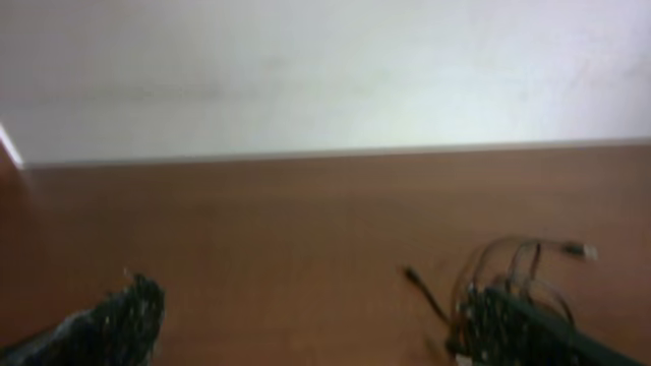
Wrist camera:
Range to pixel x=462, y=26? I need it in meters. 0.544 m
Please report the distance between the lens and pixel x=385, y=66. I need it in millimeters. 573 mm
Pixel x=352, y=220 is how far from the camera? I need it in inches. 18.5 in
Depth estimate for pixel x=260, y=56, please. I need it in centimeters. 55.5 cm
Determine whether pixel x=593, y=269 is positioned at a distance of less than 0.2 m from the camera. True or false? false
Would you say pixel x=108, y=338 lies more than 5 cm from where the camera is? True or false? true
